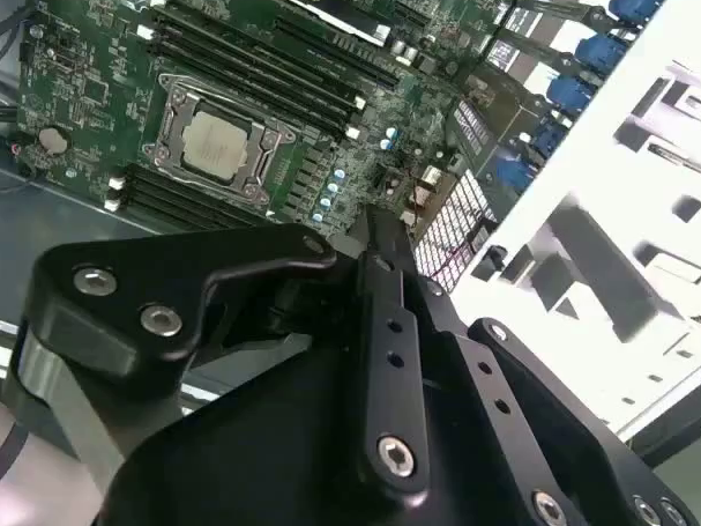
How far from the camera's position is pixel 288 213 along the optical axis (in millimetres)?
366

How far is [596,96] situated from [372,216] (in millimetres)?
99

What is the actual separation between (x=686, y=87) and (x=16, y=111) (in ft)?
1.575

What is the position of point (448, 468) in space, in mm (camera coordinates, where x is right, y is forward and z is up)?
(16, 76, -34)

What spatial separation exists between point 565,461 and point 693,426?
2.094m

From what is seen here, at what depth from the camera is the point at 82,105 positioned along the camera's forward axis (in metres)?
0.329

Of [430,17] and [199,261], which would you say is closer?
[199,261]

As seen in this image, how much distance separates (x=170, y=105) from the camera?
1.057 feet

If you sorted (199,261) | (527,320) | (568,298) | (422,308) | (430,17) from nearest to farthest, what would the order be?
(199,261), (422,308), (430,17), (568,298), (527,320)

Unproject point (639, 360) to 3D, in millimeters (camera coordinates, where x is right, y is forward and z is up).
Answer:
(299, 473, -101)

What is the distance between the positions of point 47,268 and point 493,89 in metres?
0.248

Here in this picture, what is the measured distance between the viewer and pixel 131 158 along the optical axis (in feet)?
1.146

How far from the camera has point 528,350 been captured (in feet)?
0.386

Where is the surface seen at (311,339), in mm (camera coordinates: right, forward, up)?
(-10, 116, -19)

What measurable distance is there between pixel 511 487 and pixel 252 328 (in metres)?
0.065

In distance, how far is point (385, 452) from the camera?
6.6 centimetres

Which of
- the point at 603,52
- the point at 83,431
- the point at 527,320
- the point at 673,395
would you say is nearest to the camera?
the point at 83,431

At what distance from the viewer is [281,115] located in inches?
12.91

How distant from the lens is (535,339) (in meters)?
0.460

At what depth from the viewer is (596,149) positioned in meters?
0.183

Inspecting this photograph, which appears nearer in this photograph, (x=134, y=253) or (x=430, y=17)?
(x=134, y=253)

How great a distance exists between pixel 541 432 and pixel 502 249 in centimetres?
11.9

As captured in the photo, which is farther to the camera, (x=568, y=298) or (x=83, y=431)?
(x=568, y=298)
